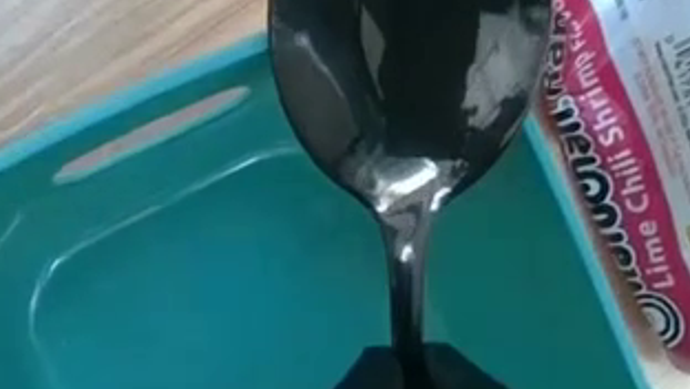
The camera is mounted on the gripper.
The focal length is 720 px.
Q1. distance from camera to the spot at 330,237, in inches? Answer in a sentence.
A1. The estimated depth of the spot at 330,237 from the camera is 7 inches.

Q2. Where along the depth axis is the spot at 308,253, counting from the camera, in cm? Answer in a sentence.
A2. Looking through the camera, the spot at 308,253 is about 16 centimeters away.

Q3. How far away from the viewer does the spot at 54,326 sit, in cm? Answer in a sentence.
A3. The spot at 54,326 has a depth from the camera of 15 centimeters.

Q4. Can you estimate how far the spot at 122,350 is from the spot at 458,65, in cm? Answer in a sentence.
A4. The spot at 458,65 and the spot at 122,350 are 10 centimeters apart.

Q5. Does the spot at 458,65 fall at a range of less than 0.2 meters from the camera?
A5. yep

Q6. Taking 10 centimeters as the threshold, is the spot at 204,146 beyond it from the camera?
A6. yep

